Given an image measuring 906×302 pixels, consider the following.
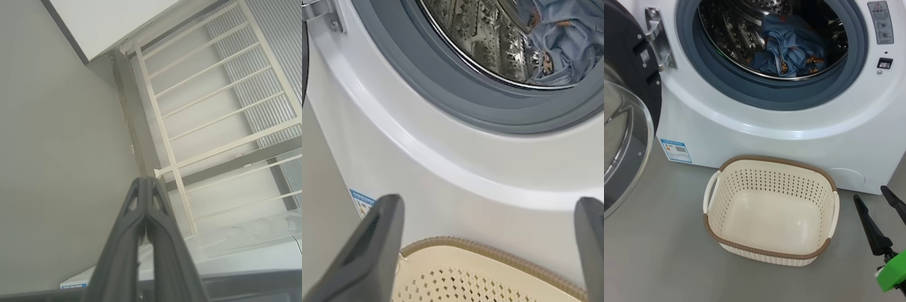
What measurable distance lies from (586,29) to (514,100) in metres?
0.108

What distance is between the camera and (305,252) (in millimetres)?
737

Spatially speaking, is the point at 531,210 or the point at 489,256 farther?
the point at 489,256

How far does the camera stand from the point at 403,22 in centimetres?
45.7

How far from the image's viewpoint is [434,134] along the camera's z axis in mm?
481

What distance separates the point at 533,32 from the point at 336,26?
218 mm

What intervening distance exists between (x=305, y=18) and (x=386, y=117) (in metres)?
0.138

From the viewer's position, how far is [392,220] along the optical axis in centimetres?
9.0

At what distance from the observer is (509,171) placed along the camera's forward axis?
17.27 inches

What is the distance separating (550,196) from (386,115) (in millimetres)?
214

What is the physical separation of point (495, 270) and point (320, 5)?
13.54 inches

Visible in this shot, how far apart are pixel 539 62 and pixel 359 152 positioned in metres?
0.265

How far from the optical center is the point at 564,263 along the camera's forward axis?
0.431m

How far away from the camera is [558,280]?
0.434m

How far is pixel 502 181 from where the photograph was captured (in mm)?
451

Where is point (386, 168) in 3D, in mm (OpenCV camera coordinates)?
(-83, 23, 555)

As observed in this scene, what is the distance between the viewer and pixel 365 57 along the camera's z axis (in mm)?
479

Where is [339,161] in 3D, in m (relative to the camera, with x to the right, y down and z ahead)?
(-0.163, 0.016, 0.632)

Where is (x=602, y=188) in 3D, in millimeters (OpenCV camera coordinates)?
(131, 33, 369)
